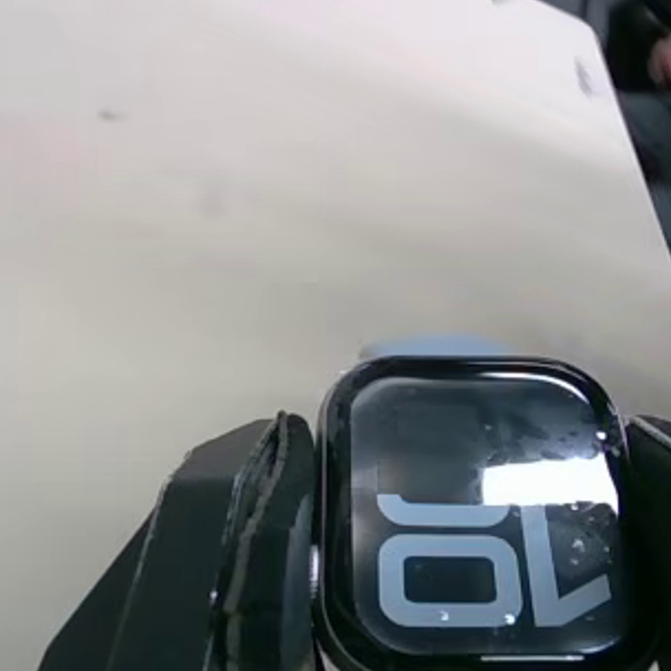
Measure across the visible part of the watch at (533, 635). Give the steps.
Real span: about 3.2 cm
Edge pixels: (321, 635), (654, 635)
Span in the image = 654 - 321 = 333 px
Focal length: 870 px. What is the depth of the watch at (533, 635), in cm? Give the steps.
Depth = focal length * real span / span in the image = 870 * 3.2 / 333 = 8.4 cm
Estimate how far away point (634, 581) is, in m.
0.086
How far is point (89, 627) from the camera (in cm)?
6.5
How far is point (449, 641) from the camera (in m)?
0.080
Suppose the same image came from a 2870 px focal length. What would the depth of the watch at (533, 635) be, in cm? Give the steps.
Depth = focal length * real span / span in the image = 2870 * 3.2 / 333 = 27.6 cm
